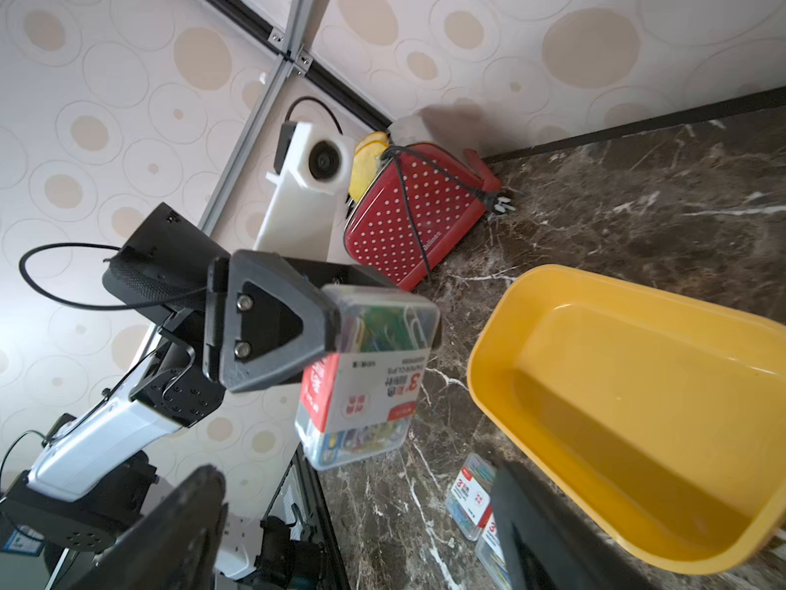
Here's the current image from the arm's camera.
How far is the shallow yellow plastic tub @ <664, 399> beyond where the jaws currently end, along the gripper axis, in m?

approx. 0.151 metres

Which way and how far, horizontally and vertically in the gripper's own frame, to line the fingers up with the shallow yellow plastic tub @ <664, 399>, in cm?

25.6 centimetres right, 11.2 centimetres down

